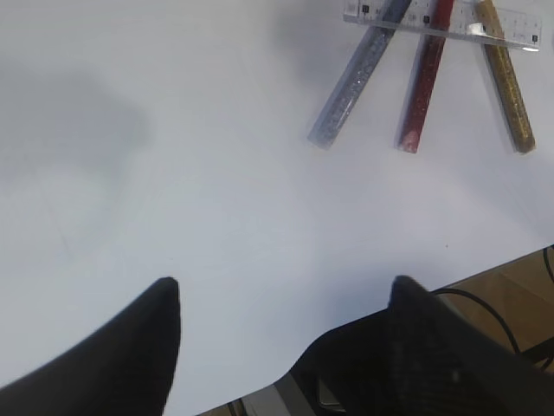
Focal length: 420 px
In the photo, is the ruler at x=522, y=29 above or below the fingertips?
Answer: Above
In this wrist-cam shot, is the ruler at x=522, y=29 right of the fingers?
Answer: Yes
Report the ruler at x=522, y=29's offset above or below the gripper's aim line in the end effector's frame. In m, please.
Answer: Up: 0.072 meters
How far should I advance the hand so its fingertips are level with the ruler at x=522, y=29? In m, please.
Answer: Roughly 0.272 meters
